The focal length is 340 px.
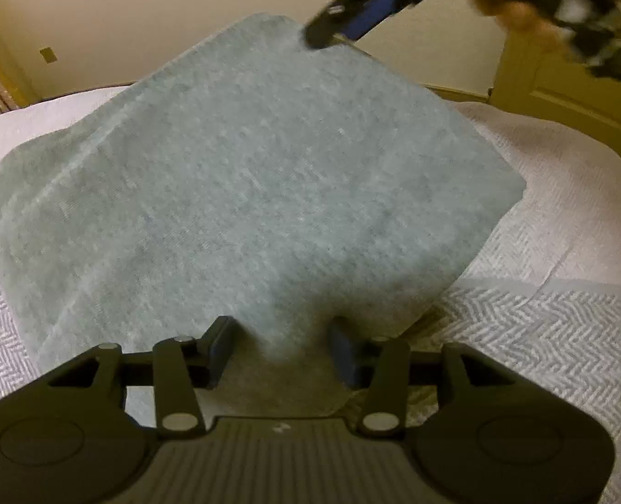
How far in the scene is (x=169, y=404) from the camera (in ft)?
0.216

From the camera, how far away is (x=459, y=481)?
0.140 feet

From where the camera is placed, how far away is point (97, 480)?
0.125 feet

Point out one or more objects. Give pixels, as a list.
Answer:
- door (588, 87)
- white bedspread (566, 317)
- cream wall (175, 5)
- grey-green pants (243, 189)

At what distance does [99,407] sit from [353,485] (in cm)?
5.2

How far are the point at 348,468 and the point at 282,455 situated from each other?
12mm

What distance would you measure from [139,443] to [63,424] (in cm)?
1.8

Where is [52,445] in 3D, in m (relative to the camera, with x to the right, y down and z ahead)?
(-0.047, 0.036, 0.042)

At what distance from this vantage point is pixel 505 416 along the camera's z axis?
57 mm

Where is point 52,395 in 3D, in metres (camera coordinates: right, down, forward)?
(-0.057, 0.032, 0.055)

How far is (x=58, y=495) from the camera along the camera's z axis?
0.105 feet

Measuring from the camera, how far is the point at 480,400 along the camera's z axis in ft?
0.207

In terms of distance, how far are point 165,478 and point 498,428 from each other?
61 millimetres

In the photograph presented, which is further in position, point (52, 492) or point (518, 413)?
point (518, 413)

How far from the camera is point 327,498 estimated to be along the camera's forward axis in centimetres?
4.2

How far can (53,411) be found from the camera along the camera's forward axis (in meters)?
0.050
